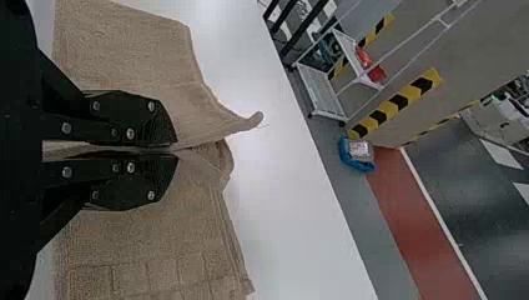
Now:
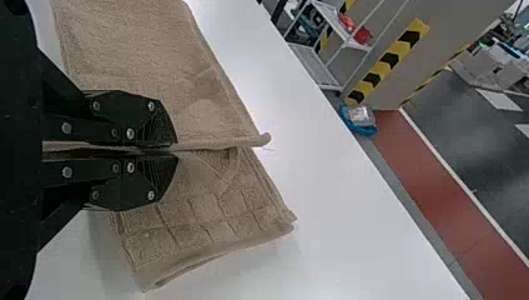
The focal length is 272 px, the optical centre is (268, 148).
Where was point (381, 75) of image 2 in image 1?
[387, 114]
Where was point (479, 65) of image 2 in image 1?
[488, 117]
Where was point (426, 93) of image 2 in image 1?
[429, 137]
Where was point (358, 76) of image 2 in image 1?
[365, 111]
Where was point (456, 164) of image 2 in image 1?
[447, 214]
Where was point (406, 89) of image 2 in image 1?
[410, 131]
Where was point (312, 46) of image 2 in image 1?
[326, 72]
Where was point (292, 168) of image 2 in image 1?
[265, 240]
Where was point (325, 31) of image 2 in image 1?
[340, 61]
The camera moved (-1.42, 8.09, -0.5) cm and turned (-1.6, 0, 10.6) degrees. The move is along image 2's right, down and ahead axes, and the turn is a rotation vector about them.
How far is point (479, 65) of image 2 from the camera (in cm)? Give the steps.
Same point in image 1: (488, 117)
Lens distortion: small
With the camera's turn undone = (488, 117) rotated by (1.6, 0, -10.6) degrees = (479, 69)
Disparity in y = 69 - 65 = 4 px, too small to triangulate
Estimated depth ~ 536.1 cm
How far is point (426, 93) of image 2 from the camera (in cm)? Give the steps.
Same point in image 1: (429, 137)
Lens distortion: small
With the camera's turn undone = (429, 137) rotated by (1.6, 0, -10.6) degrees = (424, 100)
Disparity in y = 100 - 93 = 7 px, too small to triangulate
Estimated depth ~ 367.4 cm
